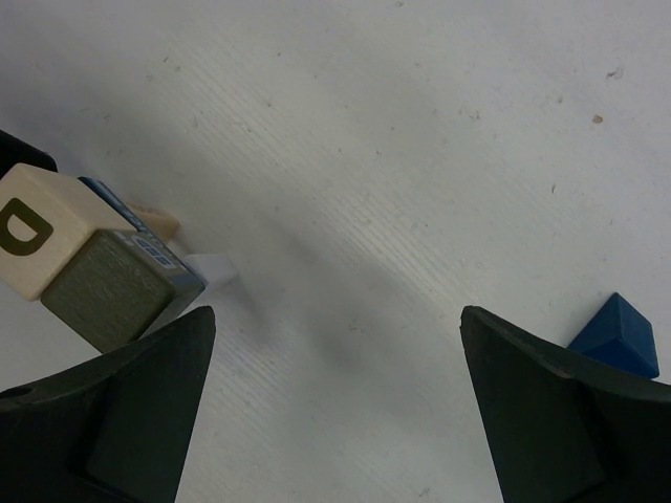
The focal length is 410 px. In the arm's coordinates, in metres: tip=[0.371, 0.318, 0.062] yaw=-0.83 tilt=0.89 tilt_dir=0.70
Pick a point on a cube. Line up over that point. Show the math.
Cube: at (49, 214)
Where the gripper would land: (335, 293)
Error right in the image ~ -0.083 m
Error up in the image ~ 0.030 m
Image right, in the arm's axes = (cos(yaw), sin(yaw)) = (cos(-0.83), sin(-0.83)) = (0.675, -0.738)
Image up, in the arm's axes = (-sin(yaw), cos(yaw)) = (0.738, 0.675)
Move = error right * image right + error up * image up = -0.083 * (0.675, -0.738) + 0.030 * (0.738, 0.675) = (-0.034, 0.082) m
Target = tip + move = (0.371, 0.318) + (-0.034, 0.082) = (0.337, 0.400) m
Length of the move = sqrt((-0.034)**2 + 0.082**2) = 0.089 m
Already lined up (within 0.02 m)? 0.089 >= 0.02, so no
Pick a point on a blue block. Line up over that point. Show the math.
Blue block: at (619, 340)
Where the gripper would land: (335, 293)
Error right in the image ~ 0.141 m
Error up in the image ~ -0.022 m
Image right, in the arm's axes = (cos(yaw), sin(yaw)) = (cos(-0.83), sin(-0.83)) = (0.675, -0.738)
Image up, in the arm's axes = (-sin(yaw), cos(yaw)) = (0.738, 0.675)
Move = error right * image right + error up * image up = 0.141 * (0.675, -0.738) + (-0.022) * (0.738, 0.675) = (0.079, -0.119) m
Target = tip + move = (0.371, 0.318) + (0.079, -0.119) = (0.450, 0.199) m
Length of the move = sqrt(0.079**2 + (-0.119)**2) = 0.143 m
Already lined up (within 0.02 m)? 0.143 >= 0.02, so no
